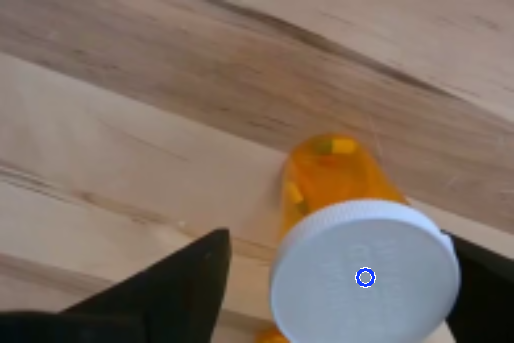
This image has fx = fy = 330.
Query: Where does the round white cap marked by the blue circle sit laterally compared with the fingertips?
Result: Right 0.4 cm
